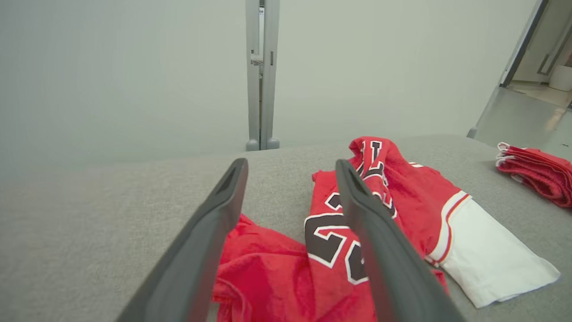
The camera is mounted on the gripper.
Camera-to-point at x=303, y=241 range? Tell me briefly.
The depth is 22.7 cm.
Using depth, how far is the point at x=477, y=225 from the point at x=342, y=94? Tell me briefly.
53.1 cm
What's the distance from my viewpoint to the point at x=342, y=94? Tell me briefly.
It's 70.7 cm away.
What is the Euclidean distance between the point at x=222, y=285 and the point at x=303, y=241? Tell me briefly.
Estimated: 10.9 cm.
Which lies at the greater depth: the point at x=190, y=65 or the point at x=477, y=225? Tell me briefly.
The point at x=190, y=65, it's more distant.
